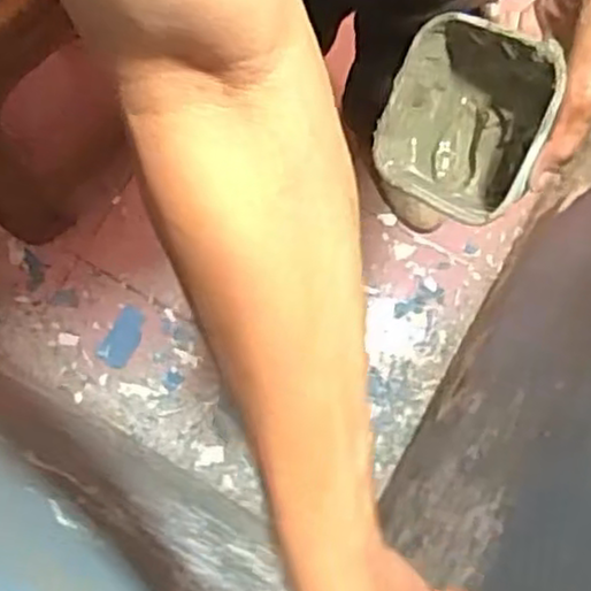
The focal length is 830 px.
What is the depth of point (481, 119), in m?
0.506
